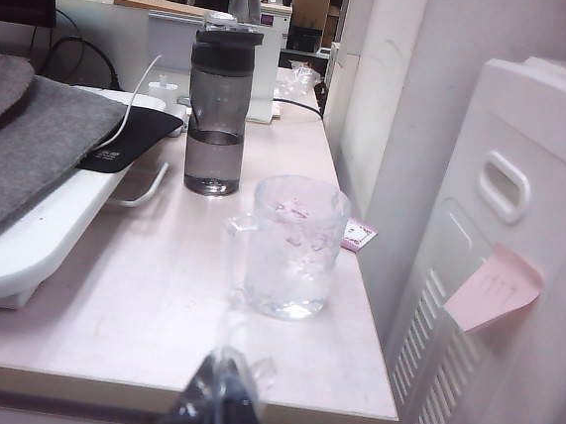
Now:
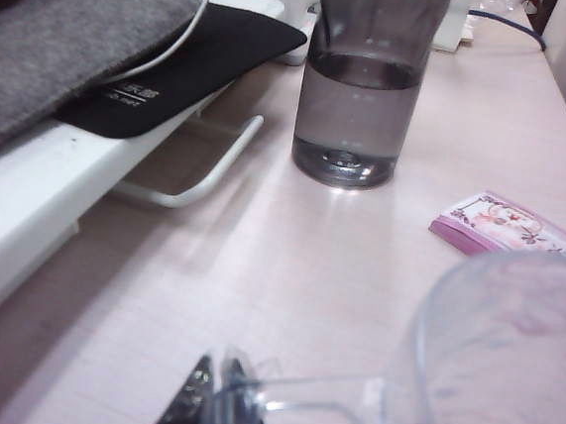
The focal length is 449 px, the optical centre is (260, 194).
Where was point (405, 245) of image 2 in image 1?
[246, 215]
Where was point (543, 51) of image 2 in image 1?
[322, 119]
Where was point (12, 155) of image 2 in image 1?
[68, 182]
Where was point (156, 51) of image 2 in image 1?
[111, 133]
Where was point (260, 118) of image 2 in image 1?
[166, 164]
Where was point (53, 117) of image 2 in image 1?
[76, 167]
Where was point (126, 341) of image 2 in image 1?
[127, 259]
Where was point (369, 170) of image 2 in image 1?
[225, 187]
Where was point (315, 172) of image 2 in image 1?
[198, 190]
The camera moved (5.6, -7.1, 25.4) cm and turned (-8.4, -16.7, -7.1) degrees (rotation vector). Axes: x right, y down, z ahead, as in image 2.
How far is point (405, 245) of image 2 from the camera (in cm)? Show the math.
Match in image 1: (246, 215)
Lens distortion: small
With the camera's turn undone = (246, 215) rotated by (8.4, 16.7, 7.1) degrees = (381, 155)
Disparity in y = 155 − 245 = -90 px
Pixels from centre = 155 − 194 = -39 px
Depth = (focal length × move down − pixels from centre × move ahead) ÷ disparity = (449 × (-7.1) − (-39) × 25.4) ÷ (-90) = (-3187.9 − (-990.6)) ÷ (-90) = -2197.3 ÷ (-90) = 24.4 cm
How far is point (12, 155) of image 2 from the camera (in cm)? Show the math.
Match in image 1: (68, 182)
Lens distortion: small
With the camera's turn undone = (68, 182) rotated by (8.4, 16.7, 7.1) degrees = (214, 104)
Disparity in x = 214 − 12 = 202 px
Pixels from centre = 214 − 260 = -46 px
Depth = (focal length × move right − pixels from centre × move ahead) ÷ disparity = (449 × 5.6 − (-46) × 25.4) ÷ 202 = (2514.4 − (-1168.4)) ÷ 202 = 3682.8 ÷ 202 = 18.2 cm
